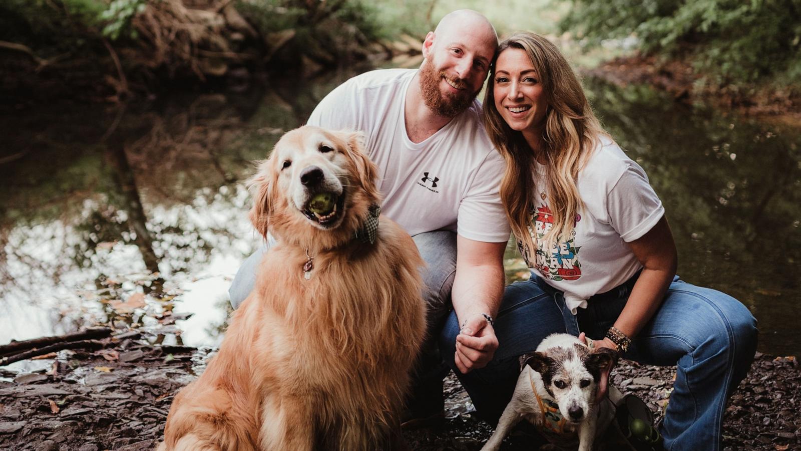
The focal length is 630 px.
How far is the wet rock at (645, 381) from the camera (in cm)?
332.4
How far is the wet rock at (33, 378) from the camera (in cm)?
343.4
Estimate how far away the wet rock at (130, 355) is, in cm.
370.9
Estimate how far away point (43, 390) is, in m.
3.258
